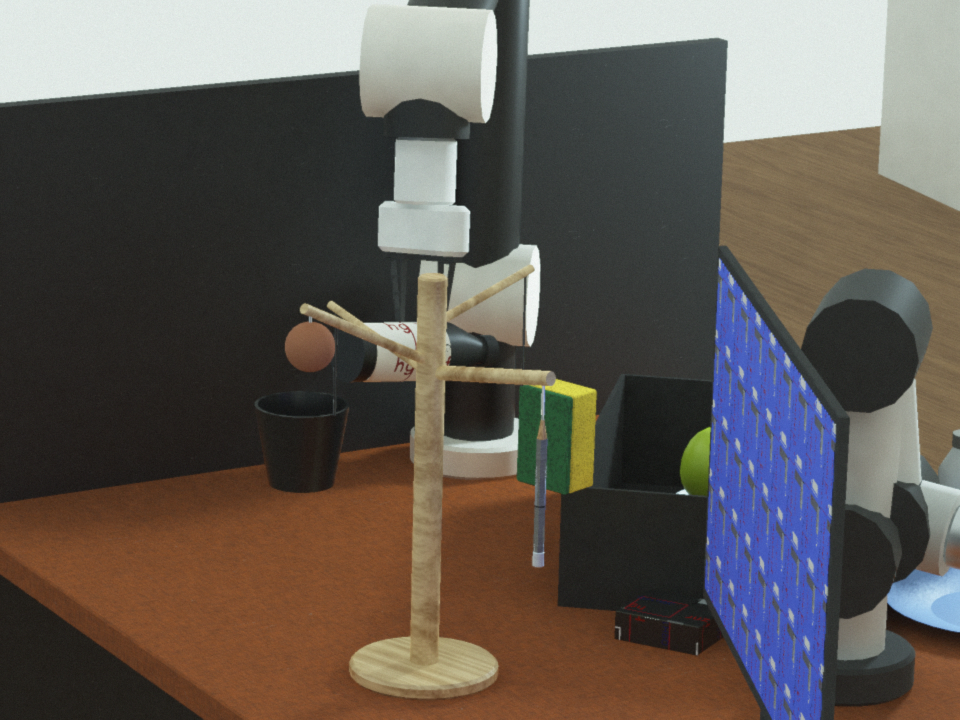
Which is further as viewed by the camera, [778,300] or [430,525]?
[778,300]

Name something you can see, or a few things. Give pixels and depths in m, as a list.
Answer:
- cup (301, 439): 3.468 m
- pencil (540, 496): 3.312 m

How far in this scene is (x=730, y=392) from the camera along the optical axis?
3207mm

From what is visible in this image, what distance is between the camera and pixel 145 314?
3939 mm

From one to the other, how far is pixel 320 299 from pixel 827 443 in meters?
1.306

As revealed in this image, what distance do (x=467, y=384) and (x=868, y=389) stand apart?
0.775 m

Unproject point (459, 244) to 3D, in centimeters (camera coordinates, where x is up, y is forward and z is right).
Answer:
(10.8, 358.2, -1.9)

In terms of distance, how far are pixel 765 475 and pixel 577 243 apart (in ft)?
3.829

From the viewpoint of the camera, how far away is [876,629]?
342.5 cm

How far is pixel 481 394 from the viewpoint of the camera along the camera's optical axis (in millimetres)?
4024

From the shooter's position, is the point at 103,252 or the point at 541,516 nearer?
the point at 541,516

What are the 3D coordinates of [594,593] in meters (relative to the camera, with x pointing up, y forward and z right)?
(-0.222, 3.635, 0.109)

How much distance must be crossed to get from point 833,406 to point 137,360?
4.269ft

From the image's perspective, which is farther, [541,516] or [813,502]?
[541,516]

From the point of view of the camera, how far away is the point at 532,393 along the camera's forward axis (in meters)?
3.469

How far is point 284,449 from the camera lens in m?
3.475

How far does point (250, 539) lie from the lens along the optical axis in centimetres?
381.5

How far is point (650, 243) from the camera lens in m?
4.246
